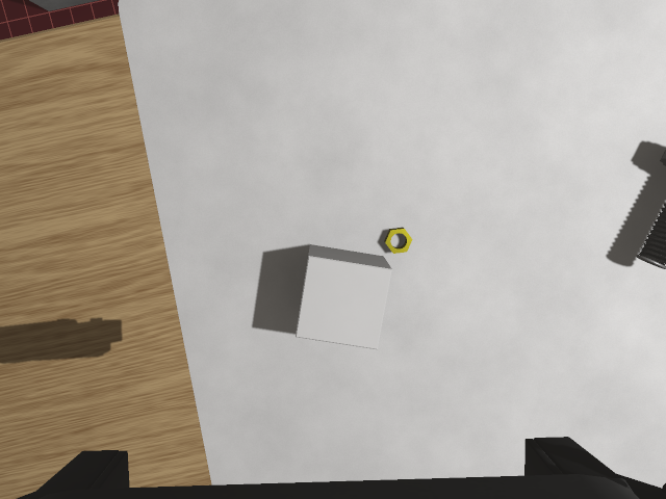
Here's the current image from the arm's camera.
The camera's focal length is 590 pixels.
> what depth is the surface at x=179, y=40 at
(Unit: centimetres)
38.1 centimetres
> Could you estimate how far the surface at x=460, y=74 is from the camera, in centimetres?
38.7 centimetres
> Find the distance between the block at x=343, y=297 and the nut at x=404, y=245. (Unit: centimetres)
6.7 centimetres
